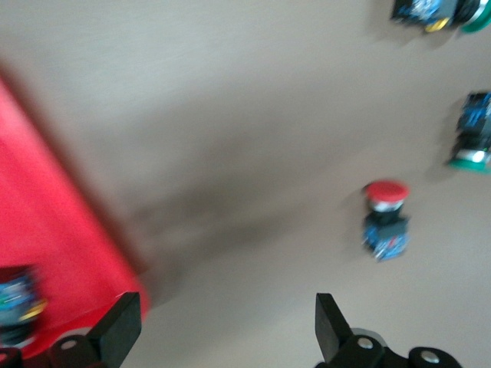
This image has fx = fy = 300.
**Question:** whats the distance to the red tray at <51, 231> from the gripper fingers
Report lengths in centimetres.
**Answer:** about 19.1 centimetres

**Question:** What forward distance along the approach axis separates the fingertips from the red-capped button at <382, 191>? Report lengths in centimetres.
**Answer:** about 13.9 centimetres

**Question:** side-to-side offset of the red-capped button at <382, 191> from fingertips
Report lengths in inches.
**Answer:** right 5.7 inches

